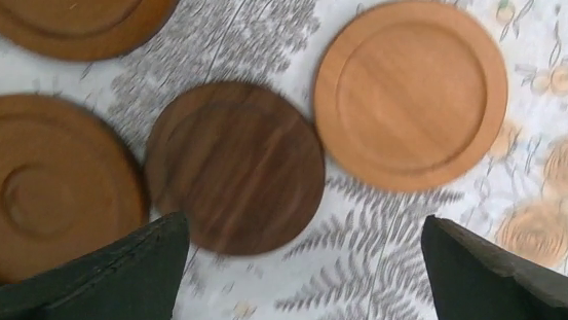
Should a rope on the darker coaster at <41, 197> be pulled rightwards to centre it in the frame? Answer: Yes.
Should someone behind the camera, looking the same way, grab the darker coaster at <41, 197> with their left or right hand if they want to reach across their body? Answer: Right.
